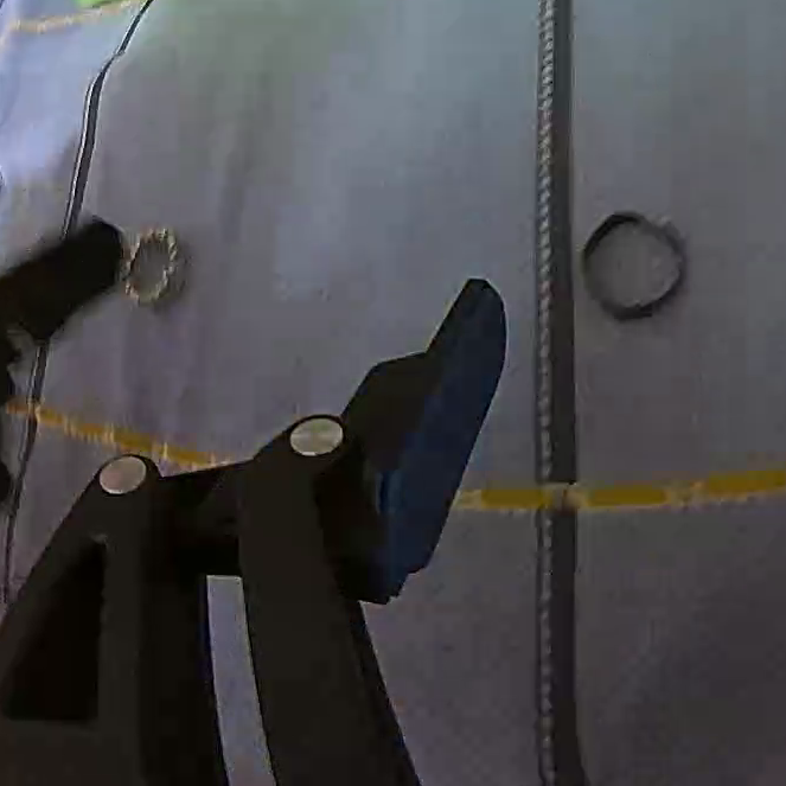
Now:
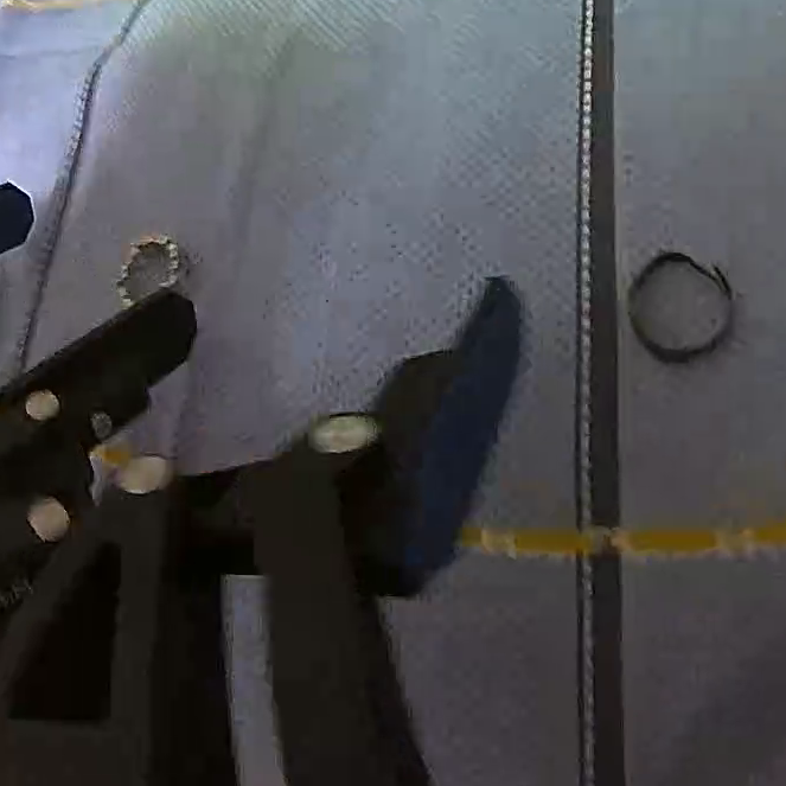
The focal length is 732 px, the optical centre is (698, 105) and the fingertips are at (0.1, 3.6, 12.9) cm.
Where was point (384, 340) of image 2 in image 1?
[362, 319]
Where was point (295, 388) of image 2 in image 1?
[283, 374]
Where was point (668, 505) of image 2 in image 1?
[622, 461]
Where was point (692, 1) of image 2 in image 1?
out of view
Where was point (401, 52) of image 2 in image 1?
[376, 42]
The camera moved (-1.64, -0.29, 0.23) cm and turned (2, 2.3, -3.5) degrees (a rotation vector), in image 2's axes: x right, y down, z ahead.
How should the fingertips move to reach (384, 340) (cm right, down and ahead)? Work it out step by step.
Same point in image 1: (362, 319)
Lens distortion: too large to triangulate
Estimated depth ~ 13.2 cm
Right of the camera ~ -6.3 cm
Down from the camera ~ 4.7 cm
Offset = (right, down, depth) - fingertips = (-6.3, 4.7, 13.2) - (0.1, 3.6, 12.9) = (-6.4, 1.1, 0.3) cm
Between the fingers? no
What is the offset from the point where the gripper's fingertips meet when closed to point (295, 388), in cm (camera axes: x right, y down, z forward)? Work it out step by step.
Same point in image 1: (283, 374)
Lens distortion: too large to triangulate
Estimated depth ~ 12.5 cm
Right of the camera ~ -8.2 cm
Down from the camera ~ 5.8 cm
Offset = (right, down, depth) - fingertips = (-8.2, 5.8, 12.5) - (0.1, 3.6, 12.9) = (-8.3, 2.2, -0.4) cm
Between the fingers? no
